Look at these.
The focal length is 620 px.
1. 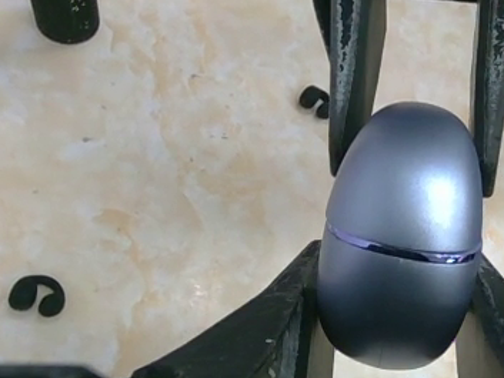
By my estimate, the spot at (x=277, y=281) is 116 mm from the camera.
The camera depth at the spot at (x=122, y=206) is 397 mm.
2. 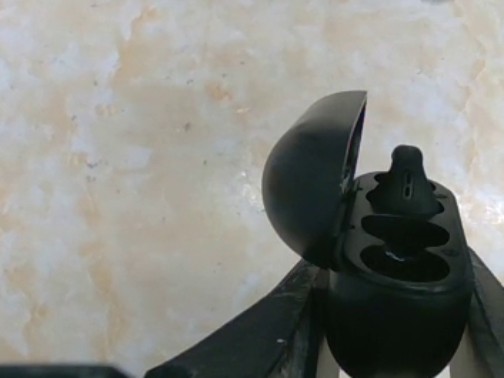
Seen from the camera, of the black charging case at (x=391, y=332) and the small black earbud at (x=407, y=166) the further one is the small black earbud.
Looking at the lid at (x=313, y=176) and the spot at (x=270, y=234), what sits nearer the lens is the lid at (x=313, y=176).
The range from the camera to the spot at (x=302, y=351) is 84 mm.
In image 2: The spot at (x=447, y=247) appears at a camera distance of 104 mm.
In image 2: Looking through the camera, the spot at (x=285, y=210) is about 95 mm away.
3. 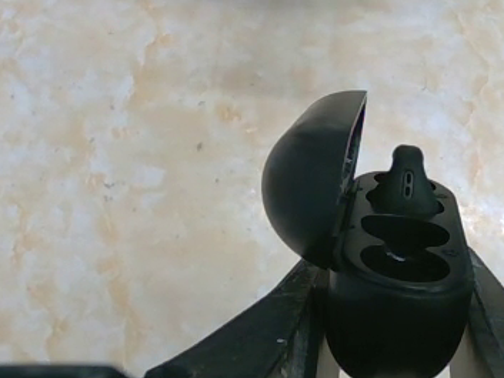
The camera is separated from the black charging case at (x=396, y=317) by 90 mm.
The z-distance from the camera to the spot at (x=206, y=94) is 364 mm.
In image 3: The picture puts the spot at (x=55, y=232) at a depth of 335 mm.
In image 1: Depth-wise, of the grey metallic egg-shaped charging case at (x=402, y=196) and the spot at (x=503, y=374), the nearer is the spot at (x=503, y=374).
